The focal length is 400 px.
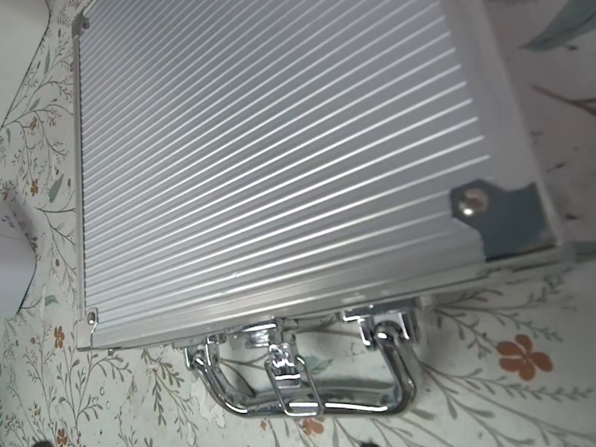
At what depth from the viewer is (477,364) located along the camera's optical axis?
0.165 metres

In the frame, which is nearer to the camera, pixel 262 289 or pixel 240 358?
pixel 262 289

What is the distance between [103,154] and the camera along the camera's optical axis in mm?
207

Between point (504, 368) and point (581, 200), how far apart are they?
5.9 cm

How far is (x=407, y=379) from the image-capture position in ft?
0.557

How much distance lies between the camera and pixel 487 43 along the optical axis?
4.78 inches

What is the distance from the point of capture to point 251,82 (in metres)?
0.163

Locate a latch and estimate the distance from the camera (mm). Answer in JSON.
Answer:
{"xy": [289, 379], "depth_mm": 176}

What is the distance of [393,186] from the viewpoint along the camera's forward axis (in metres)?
0.127

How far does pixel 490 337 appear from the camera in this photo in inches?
6.49

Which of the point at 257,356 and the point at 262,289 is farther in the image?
the point at 257,356

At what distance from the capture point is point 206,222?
0.532 feet

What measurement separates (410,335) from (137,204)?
130 mm

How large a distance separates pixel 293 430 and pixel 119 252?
0.118 m

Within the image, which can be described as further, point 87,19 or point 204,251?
point 87,19

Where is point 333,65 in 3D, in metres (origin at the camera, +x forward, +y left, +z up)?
(0.145, -0.010, 0.050)

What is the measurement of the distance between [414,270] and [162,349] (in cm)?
18.8

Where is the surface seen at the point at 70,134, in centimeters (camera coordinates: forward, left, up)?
(35.7, 22.2, 8.2)
